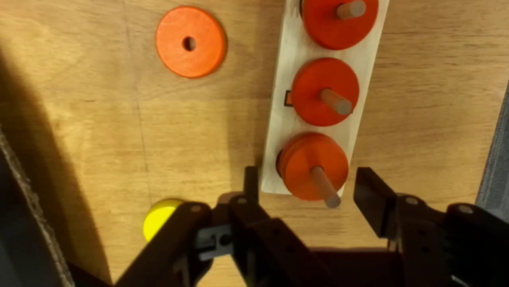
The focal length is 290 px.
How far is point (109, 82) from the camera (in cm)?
17.4
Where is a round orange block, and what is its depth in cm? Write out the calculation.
Pixel: (336, 33)
Endpoints: (304, 24), (373, 24)
Span in the image = 373 - 304 = 69 px
Real span ≈ 3.5 cm
Distance = focal length · real span / span in the image = 290 · 3.5 / 69 = 14.7 cm
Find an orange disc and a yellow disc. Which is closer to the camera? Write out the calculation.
Orange disc: at (189, 33), depth ≈ 15.7 cm
Yellow disc: at (161, 210), depth ≈ 19.3 cm
Compare the depths: 15.7 < 19.3
Closer to the camera: orange disc
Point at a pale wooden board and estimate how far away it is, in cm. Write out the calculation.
Pixel: (299, 50)
Endpoints: (273, 88), (364, 101)
Span in the image = √((364 - 273)² + (101 - 88)²) = 92 px
Real span ≈ 5.6 cm
Distance = focal length · real span / span in the image = 290 · 5.6 / 92 = 17.7 cm
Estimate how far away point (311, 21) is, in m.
0.145
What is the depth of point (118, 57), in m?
0.170
